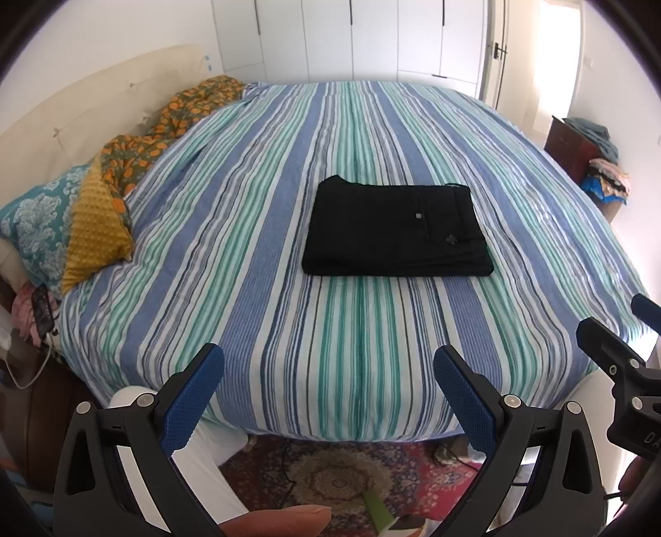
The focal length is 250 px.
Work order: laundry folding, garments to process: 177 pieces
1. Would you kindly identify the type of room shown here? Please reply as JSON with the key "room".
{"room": "bedroom"}
2. which is nearer, the spot seen at (181, 111) or the pants seen at (396, 231)
Use a full sentence.
Of the spot seen at (181, 111) and the pants seen at (396, 231), the shallower in depth is the pants.
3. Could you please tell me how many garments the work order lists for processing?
The work order lists 177 pieces for processing.
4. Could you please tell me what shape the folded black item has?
The folded black item is roughly rectangular.
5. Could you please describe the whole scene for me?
A large bed with a striped blue, green and white cover fills most of the view, with a folded black garment lying on it and colourful pillows to the left. White cabinets and an open doorway are in the background, and a red patterned rug is on the floor in front. Two dark grippers with blue pads reach in from the bottom and right edges.
